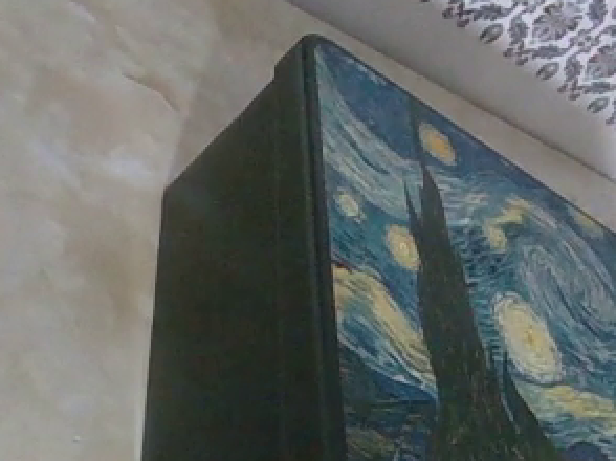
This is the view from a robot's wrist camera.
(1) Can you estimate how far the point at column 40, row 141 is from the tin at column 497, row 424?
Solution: 180 mm
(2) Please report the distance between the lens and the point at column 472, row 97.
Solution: 581 mm
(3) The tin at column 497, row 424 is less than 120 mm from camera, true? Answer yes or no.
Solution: No
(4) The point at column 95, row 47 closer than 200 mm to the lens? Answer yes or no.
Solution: No
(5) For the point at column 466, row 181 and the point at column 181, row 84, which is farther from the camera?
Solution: The point at column 181, row 84
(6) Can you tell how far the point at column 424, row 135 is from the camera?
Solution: 291 mm
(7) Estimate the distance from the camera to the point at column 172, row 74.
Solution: 365 mm
